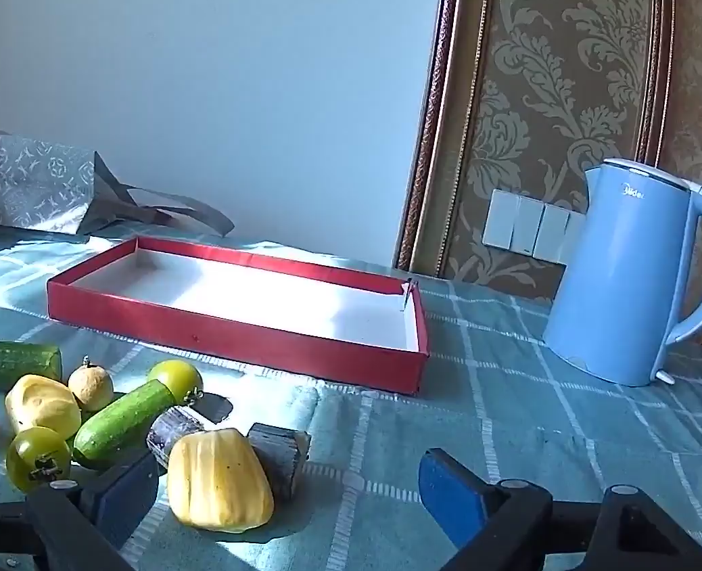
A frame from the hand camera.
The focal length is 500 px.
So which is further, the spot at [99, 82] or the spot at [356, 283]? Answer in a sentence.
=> The spot at [99, 82], it's more distant.
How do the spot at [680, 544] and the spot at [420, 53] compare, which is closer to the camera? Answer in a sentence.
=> The nearer one is the spot at [680, 544].
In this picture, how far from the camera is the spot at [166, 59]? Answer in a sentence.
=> The depth is 0.827 m.
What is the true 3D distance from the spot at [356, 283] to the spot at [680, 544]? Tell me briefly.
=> Close to 0.487 m.
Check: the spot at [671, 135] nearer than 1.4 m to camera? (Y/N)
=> Y
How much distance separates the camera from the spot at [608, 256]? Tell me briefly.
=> 0.496 m or so.
